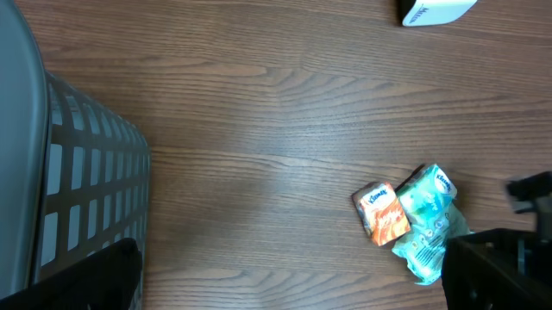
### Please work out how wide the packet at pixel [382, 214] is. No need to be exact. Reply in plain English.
Approximately 0.06 m.

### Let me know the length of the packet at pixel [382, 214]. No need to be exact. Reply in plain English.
Around 0.08 m long.

